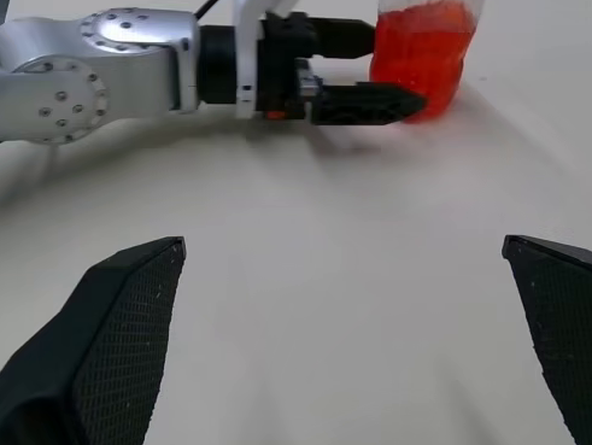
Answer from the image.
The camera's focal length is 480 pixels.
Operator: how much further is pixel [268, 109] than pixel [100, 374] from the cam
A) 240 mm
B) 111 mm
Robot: A
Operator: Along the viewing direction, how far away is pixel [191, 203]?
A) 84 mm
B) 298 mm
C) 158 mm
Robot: B
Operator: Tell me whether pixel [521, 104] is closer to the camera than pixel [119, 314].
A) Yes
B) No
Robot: B
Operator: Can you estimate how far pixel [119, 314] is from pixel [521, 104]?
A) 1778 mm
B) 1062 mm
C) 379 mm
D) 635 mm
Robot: C
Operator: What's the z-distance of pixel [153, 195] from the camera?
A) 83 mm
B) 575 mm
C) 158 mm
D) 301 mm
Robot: D
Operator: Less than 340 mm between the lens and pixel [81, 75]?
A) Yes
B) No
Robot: A
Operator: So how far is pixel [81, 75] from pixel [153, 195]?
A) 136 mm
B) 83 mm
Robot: B
